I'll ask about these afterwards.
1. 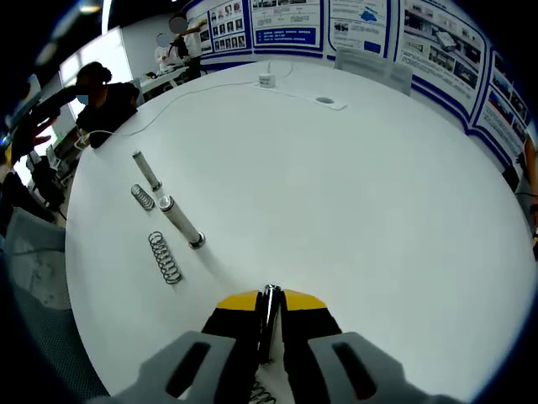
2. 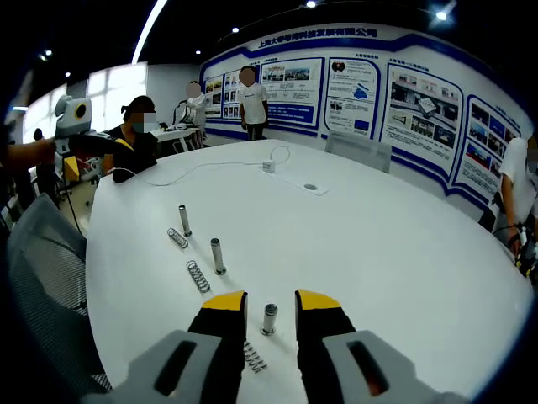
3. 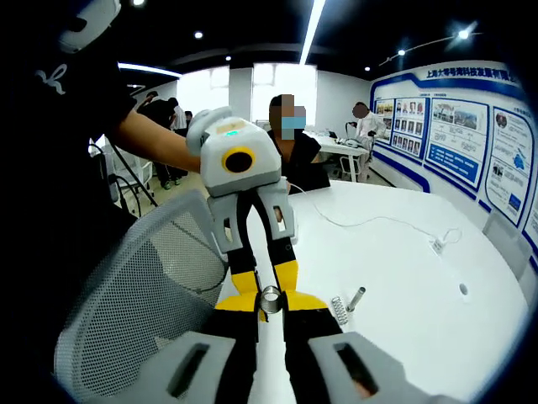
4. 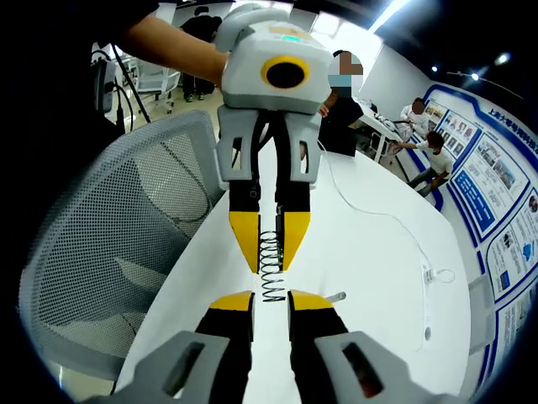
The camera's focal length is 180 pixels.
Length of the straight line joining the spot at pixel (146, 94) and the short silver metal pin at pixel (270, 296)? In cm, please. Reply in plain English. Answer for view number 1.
Close to 271.2 centimeters.
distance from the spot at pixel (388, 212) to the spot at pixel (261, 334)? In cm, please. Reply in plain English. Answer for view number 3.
Approximately 58.8 centimeters.
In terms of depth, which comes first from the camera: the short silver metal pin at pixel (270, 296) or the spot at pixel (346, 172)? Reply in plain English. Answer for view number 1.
The short silver metal pin at pixel (270, 296) is in front.
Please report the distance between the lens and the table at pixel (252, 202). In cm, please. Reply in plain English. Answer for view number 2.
Depth: 41.4 centimeters.
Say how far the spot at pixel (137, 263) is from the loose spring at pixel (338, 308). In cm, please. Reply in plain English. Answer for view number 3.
Best guess: 33.0 centimeters.
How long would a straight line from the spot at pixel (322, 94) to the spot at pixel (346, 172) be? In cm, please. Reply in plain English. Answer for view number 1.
My estimate is 30.1 centimeters.
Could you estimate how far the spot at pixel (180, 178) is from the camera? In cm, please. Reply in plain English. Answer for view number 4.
The depth is 27.3 centimeters.
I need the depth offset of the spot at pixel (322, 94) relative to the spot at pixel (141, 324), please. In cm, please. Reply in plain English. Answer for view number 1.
by 26.5 centimeters
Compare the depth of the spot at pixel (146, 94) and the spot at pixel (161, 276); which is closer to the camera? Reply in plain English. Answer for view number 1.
The spot at pixel (161, 276), by the look of it.
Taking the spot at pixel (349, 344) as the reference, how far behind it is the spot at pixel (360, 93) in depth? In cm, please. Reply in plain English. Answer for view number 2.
Depth difference is 152.7 centimeters.
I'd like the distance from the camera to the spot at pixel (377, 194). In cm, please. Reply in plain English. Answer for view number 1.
17.2 centimeters, roughly.
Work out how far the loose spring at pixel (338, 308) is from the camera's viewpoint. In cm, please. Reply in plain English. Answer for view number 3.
Depth: 25.1 centimeters.
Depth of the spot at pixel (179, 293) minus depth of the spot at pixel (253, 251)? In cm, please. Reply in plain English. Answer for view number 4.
8.3 centimeters farther.
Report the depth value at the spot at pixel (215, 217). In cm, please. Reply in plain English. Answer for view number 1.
The depth is 16.4 centimeters.
